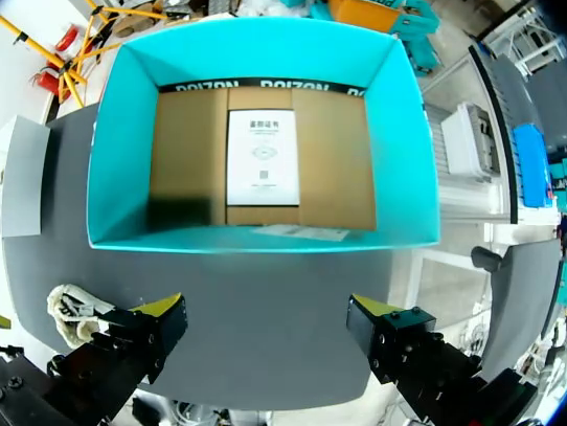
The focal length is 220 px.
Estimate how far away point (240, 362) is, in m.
0.352
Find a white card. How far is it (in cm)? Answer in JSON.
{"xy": [262, 170], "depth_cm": 34.6}
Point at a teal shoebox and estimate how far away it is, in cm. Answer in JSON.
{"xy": [259, 51], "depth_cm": 25.2}
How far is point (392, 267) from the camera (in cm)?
35.4
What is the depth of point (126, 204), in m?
0.268
